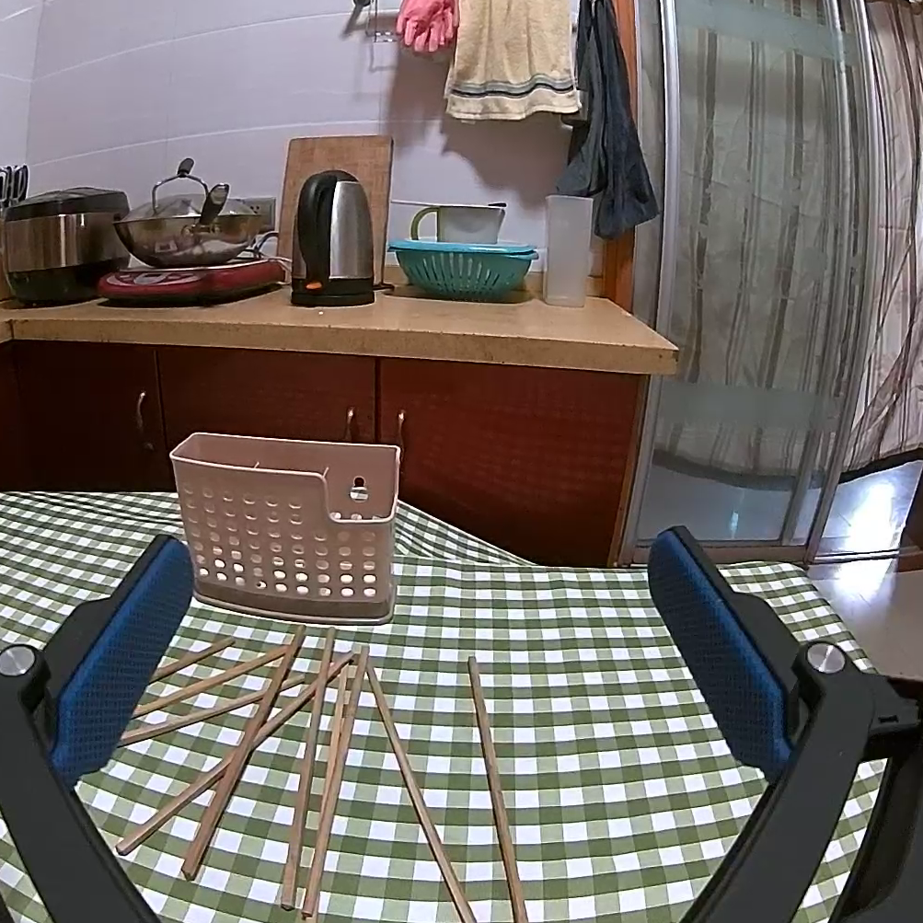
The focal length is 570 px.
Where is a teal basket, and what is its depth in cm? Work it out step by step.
Pixel: (447, 270)
Opposite edges: (401, 268), (526, 274)
Span in pixels = √((526 − 401)² + (274 − 268)²) = 125 px
True span ≈ 23.6 cm
Depth = focal length × true span / span in pixels = 570 × 23.6 / 125 = 107.6 cm
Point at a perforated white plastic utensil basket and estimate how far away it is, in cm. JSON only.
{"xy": [288, 524], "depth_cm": 42.4}
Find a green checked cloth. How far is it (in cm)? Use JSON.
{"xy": [626, 793], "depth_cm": 27.2}
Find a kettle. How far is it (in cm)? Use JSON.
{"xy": [334, 224], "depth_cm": 89.5}
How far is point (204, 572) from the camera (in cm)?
45.4
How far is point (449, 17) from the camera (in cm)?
103.6
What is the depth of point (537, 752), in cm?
31.5
